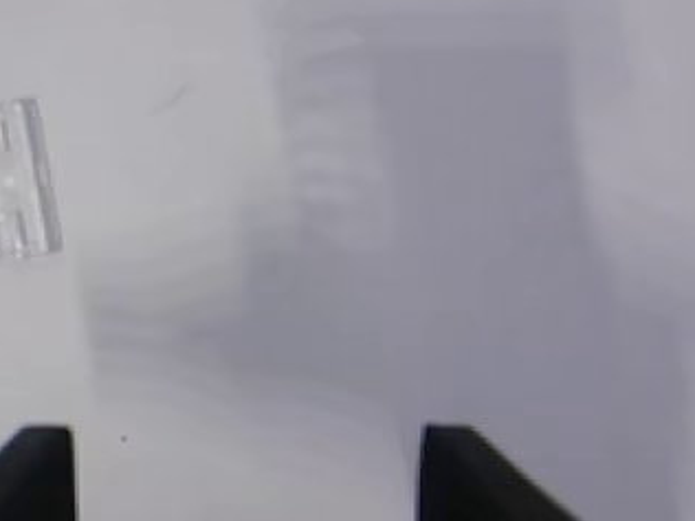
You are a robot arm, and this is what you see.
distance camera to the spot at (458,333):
10.9 inches
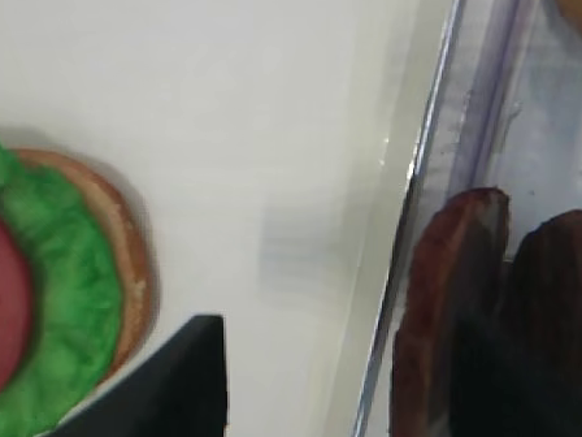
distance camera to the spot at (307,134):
9.6 inches
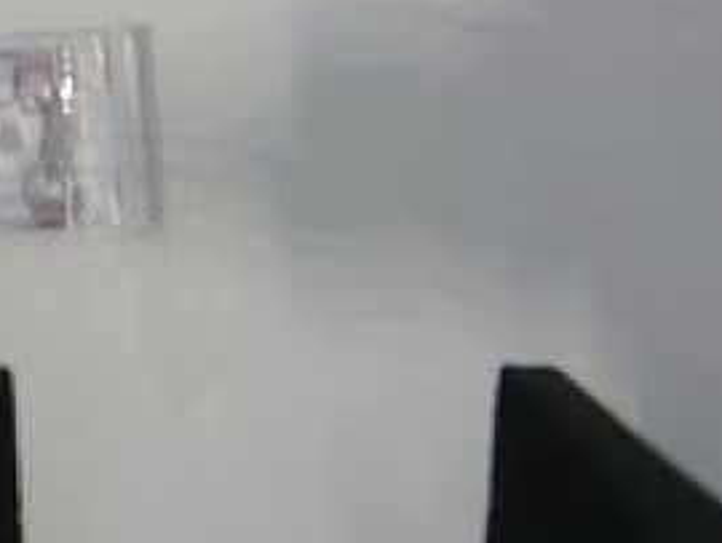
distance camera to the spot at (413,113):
9.8 inches
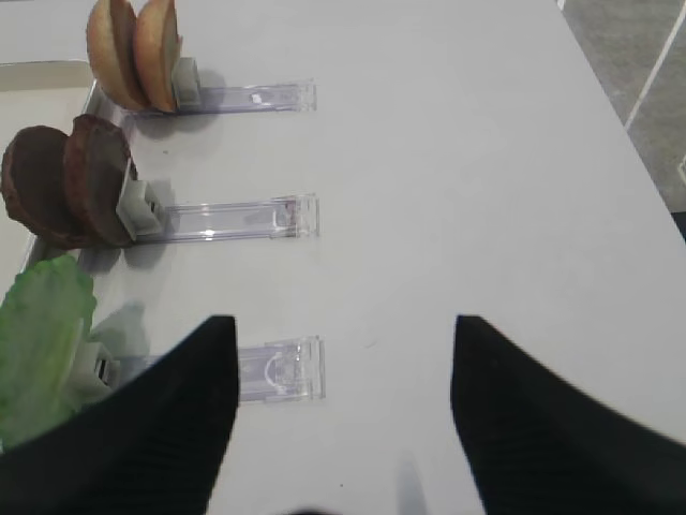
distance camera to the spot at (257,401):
12.8 inches
